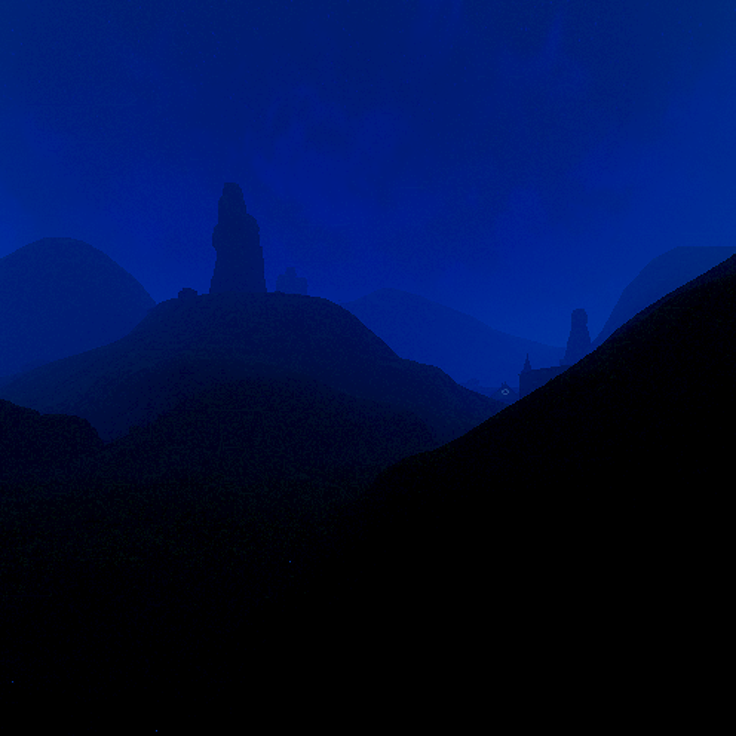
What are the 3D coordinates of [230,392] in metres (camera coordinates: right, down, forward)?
(-12.25, 2.17, 41.70)

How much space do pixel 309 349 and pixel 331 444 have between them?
3254 cm

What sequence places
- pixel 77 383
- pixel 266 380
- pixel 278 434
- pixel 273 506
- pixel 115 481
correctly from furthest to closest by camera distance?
pixel 77 383, pixel 266 380, pixel 278 434, pixel 115 481, pixel 273 506

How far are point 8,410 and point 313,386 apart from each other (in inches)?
1087

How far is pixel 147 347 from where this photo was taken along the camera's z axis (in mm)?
70432

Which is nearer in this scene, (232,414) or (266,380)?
(232,414)

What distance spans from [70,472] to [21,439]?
4.59m

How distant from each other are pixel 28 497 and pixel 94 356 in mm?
60351

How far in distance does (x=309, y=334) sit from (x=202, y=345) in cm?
1766

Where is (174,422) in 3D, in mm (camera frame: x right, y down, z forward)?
(-15010, 4173, 35847)

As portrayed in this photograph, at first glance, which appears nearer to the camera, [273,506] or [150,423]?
[273,506]

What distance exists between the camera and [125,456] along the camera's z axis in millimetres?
30736

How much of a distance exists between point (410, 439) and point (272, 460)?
16.9 m

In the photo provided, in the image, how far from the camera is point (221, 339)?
223 ft

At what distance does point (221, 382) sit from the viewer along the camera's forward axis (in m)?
45.5

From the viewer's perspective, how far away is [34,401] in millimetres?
60291

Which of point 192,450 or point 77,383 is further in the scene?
point 77,383

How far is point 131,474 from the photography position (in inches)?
1067

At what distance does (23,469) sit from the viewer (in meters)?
28.6

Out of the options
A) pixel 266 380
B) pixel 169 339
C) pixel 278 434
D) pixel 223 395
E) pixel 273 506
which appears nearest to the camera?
pixel 273 506

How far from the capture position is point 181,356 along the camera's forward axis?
57188 millimetres

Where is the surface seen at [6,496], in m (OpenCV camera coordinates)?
(-16.44, 5.81, 20.39)

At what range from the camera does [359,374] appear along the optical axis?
66962mm
